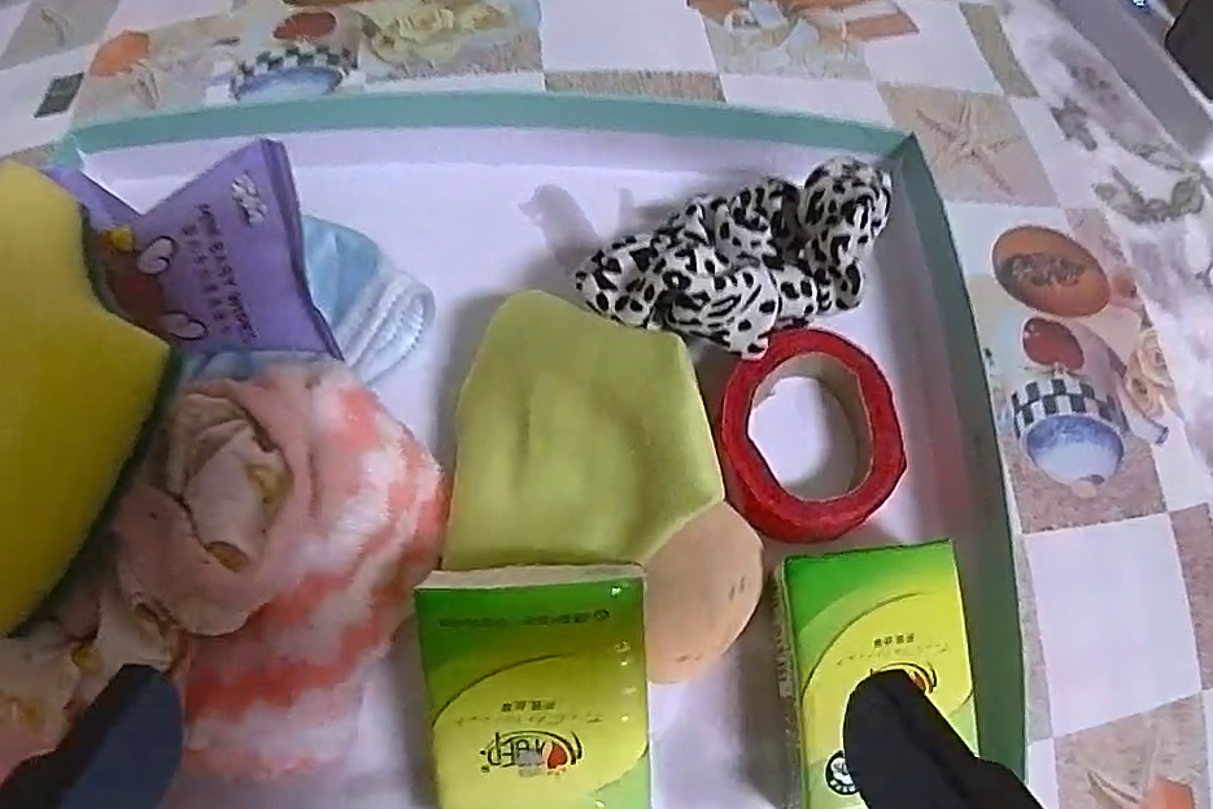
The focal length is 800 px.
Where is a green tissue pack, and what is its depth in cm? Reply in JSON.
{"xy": [531, 656], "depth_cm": 15.5}
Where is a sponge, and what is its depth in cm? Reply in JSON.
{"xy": [20, 392], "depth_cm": 12.1}
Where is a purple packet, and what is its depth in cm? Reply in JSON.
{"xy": [206, 269], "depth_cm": 18.4}
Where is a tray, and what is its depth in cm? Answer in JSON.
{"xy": [474, 187], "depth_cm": 24.9}
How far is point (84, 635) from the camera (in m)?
0.14
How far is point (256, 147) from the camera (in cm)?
17.0
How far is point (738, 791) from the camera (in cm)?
17.8
